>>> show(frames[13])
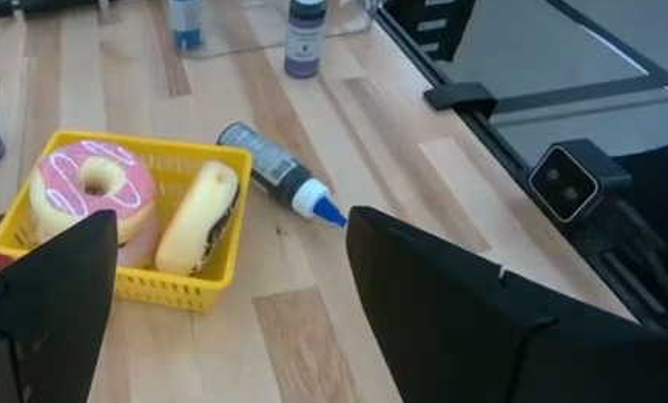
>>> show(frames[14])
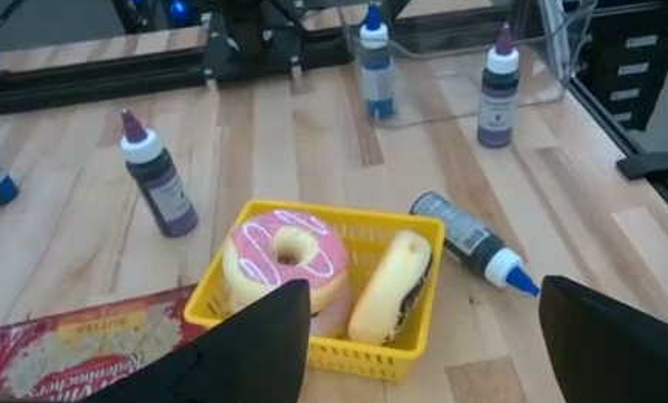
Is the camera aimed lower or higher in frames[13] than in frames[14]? lower
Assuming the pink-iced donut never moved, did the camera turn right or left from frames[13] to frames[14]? left
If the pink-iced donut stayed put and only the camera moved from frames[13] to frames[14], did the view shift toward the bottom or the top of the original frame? the top
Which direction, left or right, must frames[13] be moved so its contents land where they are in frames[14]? right
